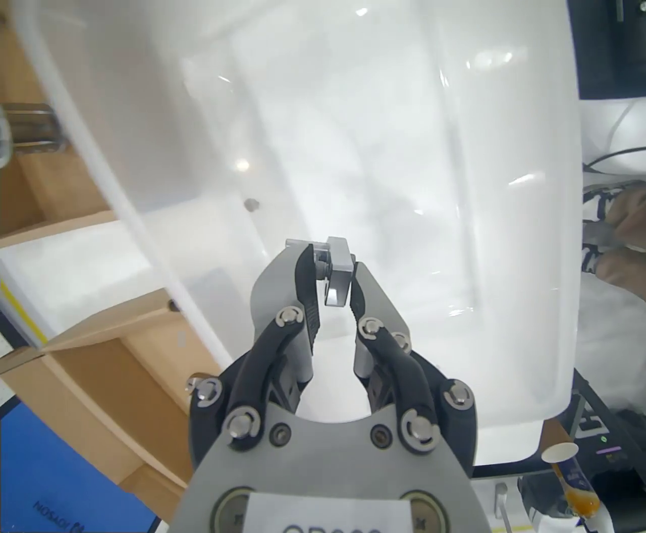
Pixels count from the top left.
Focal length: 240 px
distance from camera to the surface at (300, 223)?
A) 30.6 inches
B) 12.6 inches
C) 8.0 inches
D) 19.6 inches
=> C)
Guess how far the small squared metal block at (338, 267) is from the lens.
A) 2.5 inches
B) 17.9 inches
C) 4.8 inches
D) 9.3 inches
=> C)
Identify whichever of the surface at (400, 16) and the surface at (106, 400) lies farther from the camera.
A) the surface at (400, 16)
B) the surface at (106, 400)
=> B)
